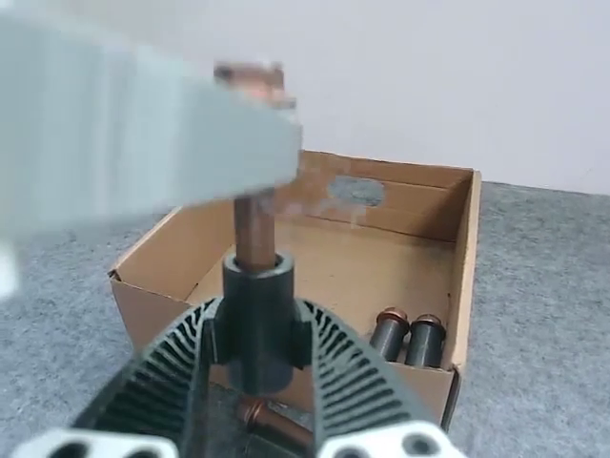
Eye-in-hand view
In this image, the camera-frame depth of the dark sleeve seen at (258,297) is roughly 4 inches.
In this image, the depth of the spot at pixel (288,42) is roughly 17 inches.
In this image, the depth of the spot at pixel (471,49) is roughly 15 inches.
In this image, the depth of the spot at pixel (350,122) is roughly 18 inches.
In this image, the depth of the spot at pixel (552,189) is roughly 17 inches.
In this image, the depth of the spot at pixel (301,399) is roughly 9 inches.
